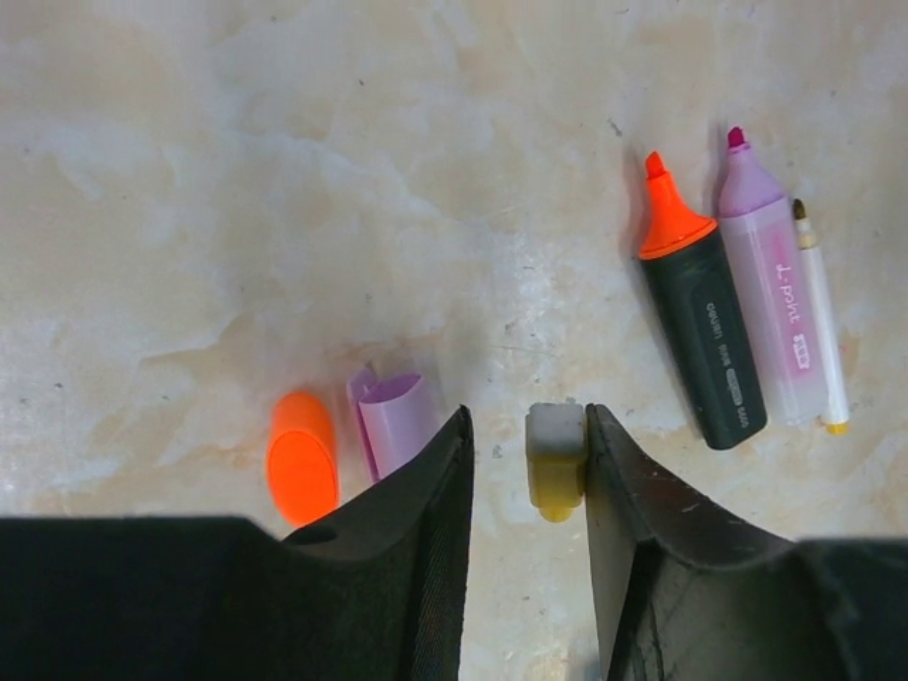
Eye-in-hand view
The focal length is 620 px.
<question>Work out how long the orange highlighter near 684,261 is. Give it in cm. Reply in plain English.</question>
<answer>Tip to tip, the orange highlighter near 684,261 measures about 9.9cm.</answer>
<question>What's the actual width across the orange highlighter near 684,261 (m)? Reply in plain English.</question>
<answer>From the image, the width of the orange highlighter near 684,261 is estimated at 0.025m.</answer>
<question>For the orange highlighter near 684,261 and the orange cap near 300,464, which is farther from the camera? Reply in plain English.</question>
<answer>Of the orange highlighter near 684,261 and the orange cap near 300,464, the one sitting further away is the orange highlighter.</answer>
